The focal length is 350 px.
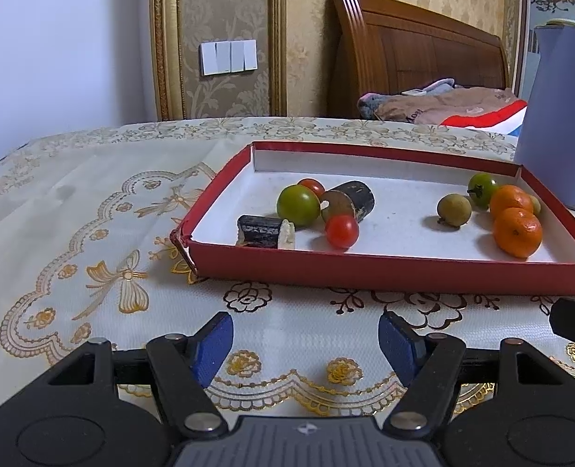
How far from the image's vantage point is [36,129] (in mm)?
700

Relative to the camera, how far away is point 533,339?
179 mm

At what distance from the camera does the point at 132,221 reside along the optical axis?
31.1cm

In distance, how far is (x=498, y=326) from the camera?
192 millimetres

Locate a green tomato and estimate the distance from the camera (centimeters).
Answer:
(298,205), 27.8 centimeters

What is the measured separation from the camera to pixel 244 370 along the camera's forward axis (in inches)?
7.00

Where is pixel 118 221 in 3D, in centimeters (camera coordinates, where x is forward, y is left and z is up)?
(31.2, 16.4, 1.2)

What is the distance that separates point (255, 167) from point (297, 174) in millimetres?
48

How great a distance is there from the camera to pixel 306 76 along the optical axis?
3.716ft

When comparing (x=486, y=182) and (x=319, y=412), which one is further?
(x=486, y=182)

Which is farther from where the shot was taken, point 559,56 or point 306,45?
point 306,45

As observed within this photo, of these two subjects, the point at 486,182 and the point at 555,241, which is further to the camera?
the point at 486,182

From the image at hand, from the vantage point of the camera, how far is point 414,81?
1341 mm

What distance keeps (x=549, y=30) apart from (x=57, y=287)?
578 mm

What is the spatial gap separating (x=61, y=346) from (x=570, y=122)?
53.7 cm

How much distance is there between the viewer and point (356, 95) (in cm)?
112.8

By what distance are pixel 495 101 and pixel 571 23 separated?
1367 millimetres

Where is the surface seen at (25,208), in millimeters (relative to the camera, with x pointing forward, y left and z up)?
(341, 323, 31)
